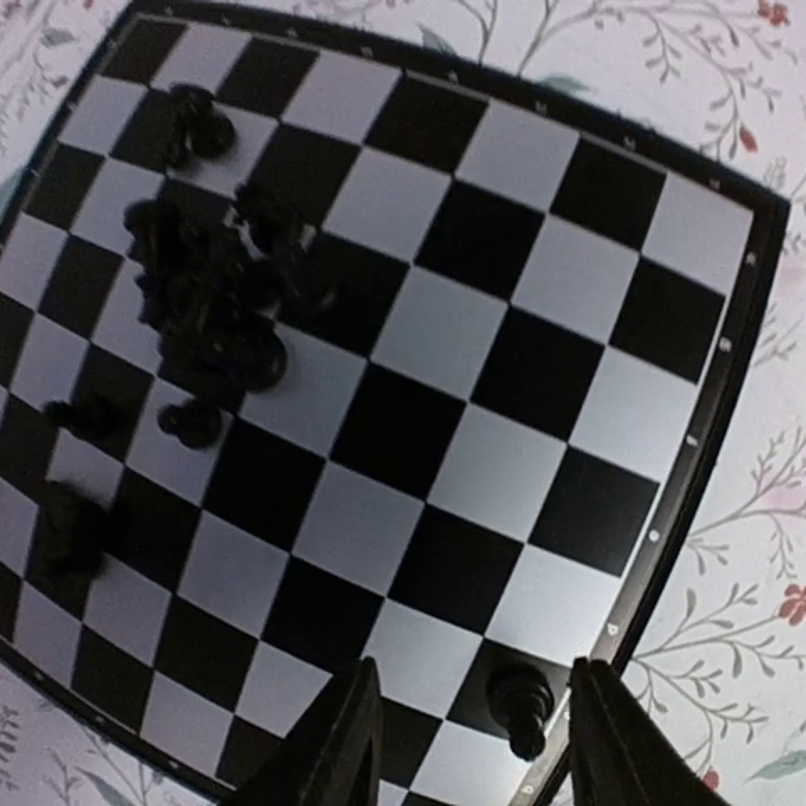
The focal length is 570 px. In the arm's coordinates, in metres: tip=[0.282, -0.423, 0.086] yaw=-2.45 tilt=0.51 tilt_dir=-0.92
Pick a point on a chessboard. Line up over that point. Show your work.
Chessboard: at (454, 494)
Spot straight below the gripper: (471, 586)
Offset right in the picture ≈ -0.005 m
Offset up in the picture ≈ 0.027 m
Picture right, in the arm's axes = (cos(yaw), sin(yaw)) = (cos(-2.45), sin(-2.45)) = (-0.770, -0.638)
Picture up, in the arm's axes = (-sin(yaw), cos(yaw)) = (0.638, -0.770)
Move = offset right * picture right + offset up * picture up = -0.005 * (-0.770, -0.638) + 0.027 * (0.638, -0.770) = (0.021, -0.018) m
New position = tip + move = (0.282, -0.423) + (0.021, -0.018) = (0.303, -0.441) m
Distance to move = sqrt(0.021^2 + (-0.018)^2) = 0.028 m
Lined up already (within 0.02 m)? 0.028 >= 0.02, so no
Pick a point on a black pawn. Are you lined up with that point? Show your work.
Black pawn: at (197, 423)
Spot straight below the gripper: (471, 586)
Offset right in the picture ≈ -0.082 m
Offset up in the picture ≈ 0.048 m
Picture right, in the arm's axes = (cos(yaw), sin(yaw)) = (cos(-2.45), sin(-2.45)) = (-0.770, -0.638)
Picture up, in the arm's axes = (-sin(yaw), cos(yaw)) = (0.638, -0.770)
Move = offset right * picture right + offset up * picture up = -0.082 * (-0.770, -0.638) + 0.048 * (0.638, -0.770) = (0.094, 0.015) m
New position = tip + move = (0.282, -0.423) + (0.094, 0.015) = (0.376, -0.408) m
Distance to move = sqrt(0.094^2 + 0.015^2) = 0.095 m
Lined up (within 0.02 m)? 0.095 >= 0.02, so no
